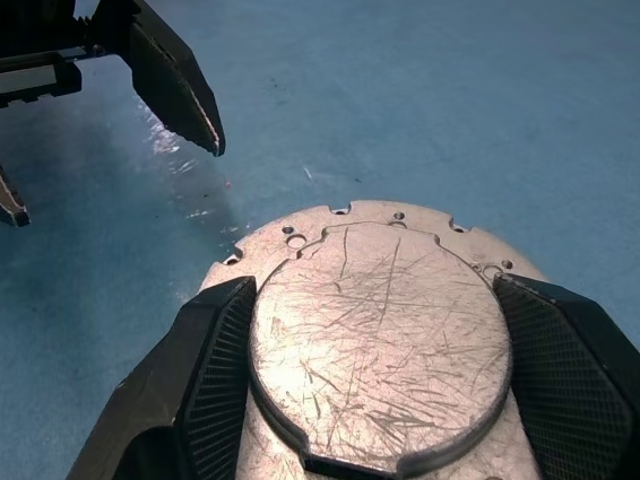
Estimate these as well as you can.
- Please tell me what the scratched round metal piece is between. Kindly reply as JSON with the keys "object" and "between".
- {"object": "scratched round metal piece", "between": "two black ridged gripper fingers"}
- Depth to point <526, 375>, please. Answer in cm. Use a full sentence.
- The distance between the lens and point <526, 375> is 8.4 centimeters.
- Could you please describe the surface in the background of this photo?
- It is a plain blue surface with a few small marks and shiny spots.
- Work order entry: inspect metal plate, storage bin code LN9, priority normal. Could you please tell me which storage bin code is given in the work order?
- Bin code LN9
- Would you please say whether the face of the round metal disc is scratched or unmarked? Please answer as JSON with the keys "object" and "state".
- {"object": "round metal disc", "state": "scratched"}
